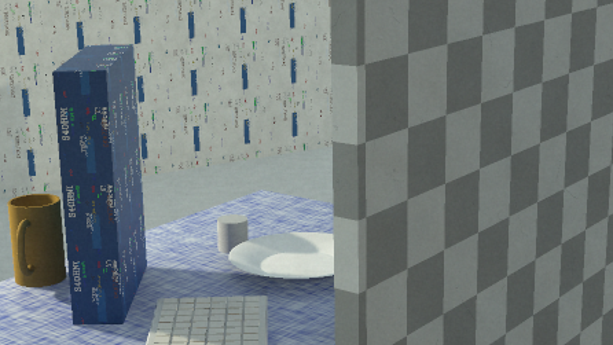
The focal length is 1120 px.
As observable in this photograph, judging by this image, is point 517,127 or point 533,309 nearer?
point 517,127

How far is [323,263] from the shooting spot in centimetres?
145.9

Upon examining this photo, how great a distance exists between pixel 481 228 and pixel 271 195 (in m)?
0.94

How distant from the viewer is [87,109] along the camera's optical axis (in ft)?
3.98

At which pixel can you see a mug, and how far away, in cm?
[37, 239], 138.7 cm

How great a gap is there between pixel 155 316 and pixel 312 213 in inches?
18.80

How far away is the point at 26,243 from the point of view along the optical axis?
1.39 meters

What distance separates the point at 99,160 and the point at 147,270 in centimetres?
27.0

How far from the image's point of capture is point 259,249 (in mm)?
1497

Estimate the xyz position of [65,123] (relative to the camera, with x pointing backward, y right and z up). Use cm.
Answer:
(-121.8, -26.4, 5.4)

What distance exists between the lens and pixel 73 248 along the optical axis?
1.25 m

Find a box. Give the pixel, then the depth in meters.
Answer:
(101, 182), 1.235 meters

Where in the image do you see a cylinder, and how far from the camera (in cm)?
[231, 231], 150.8 cm

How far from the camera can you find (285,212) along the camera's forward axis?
170.2cm

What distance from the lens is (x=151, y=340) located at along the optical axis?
3.925ft

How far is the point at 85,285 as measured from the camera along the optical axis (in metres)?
1.27

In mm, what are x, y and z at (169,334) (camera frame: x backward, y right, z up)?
(-1202, -148, -175)

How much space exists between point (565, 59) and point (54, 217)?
710mm
